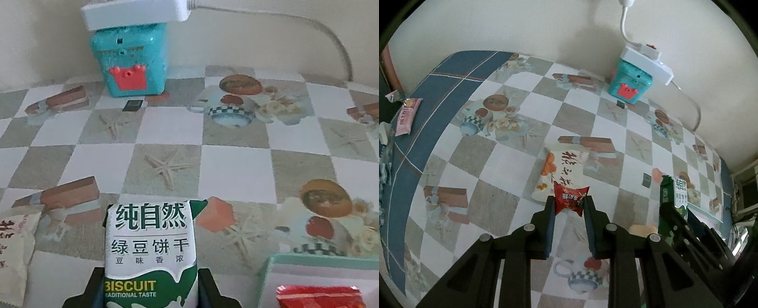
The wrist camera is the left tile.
> What's the distance between the teal toy box near (x=131, y=60) and the spot at pixel (x=164, y=263)?
23.5 cm
> camera to the teal toy box near (x=131, y=60) distance pls
27.9 cm
> Camera-to-spot at pixel (x=0, y=87) range?
38.1 cm
> From where the camera sits, does the white bag near (x=4, y=258) lie nearer than the white power strip near (x=139, y=6)? True or false?
True
> If you stretched a string from the white bag near (x=4, y=258) straight to the white power strip near (x=139, y=6), how long would it be?
26.6 cm
> Compute the depth difference, the spot at pixel (x=174, y=171) minus the teal-rimmed white tray near (x=362, y=272).
8.4 cm
